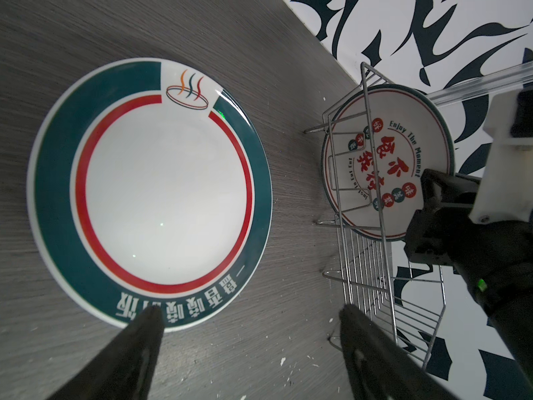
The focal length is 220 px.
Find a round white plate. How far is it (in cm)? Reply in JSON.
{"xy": [150, 184], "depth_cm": 19.2}
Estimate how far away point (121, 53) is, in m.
0.194
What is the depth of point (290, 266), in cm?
33.0
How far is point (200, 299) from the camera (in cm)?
19.3
